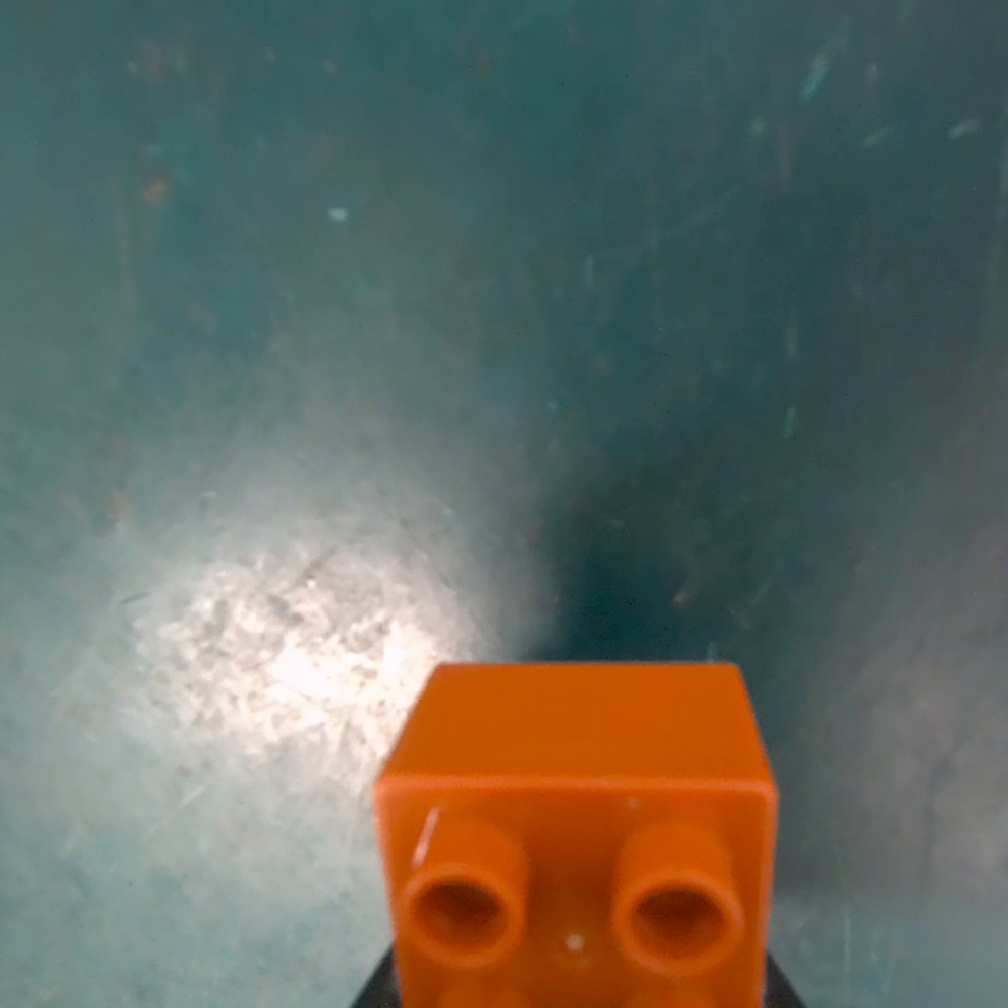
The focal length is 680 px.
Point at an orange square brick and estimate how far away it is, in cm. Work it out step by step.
Location: (576, 789)
Endpoints: (389, 897), (769, 897)
Size in the image = 769 - 389 = 380 px
Physical size ~ 3.2 cm
Distance = focal length * physical size / size in the image = 680 * 3.2 / 380 = 5.7 cm
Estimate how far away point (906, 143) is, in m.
0.072
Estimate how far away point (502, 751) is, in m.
0.060
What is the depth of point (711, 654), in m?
0.092
